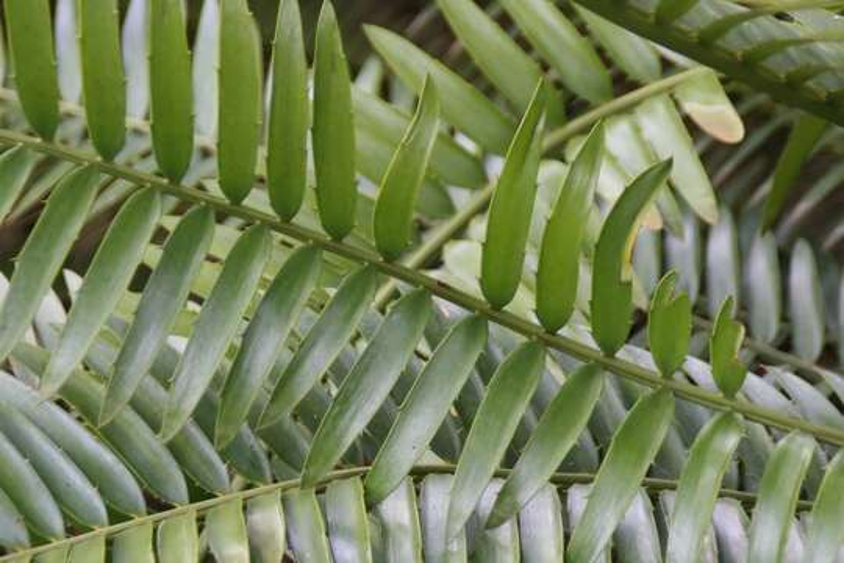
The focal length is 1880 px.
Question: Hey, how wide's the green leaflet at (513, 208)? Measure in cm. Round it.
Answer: Roughly 2 centimeters

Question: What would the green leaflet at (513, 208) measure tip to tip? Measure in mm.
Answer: Roughly 120 millimeters

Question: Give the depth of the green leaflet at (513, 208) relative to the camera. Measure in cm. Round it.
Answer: Roughly 98 centimeters

